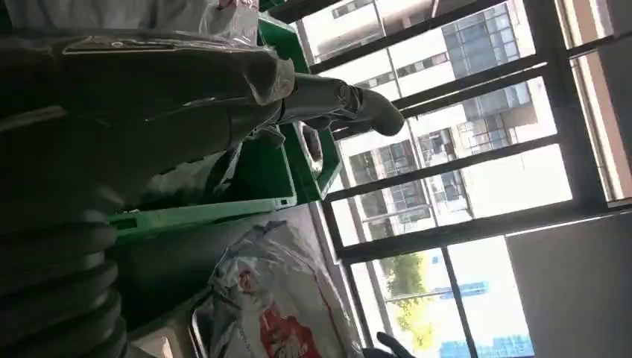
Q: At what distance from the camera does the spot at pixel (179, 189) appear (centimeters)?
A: 38.2
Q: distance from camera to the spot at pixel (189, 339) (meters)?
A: 0.300
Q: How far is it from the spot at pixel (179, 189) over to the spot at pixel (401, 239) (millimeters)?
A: 2885
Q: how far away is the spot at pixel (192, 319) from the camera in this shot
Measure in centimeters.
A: 30.8
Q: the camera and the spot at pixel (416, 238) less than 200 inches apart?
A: Yep
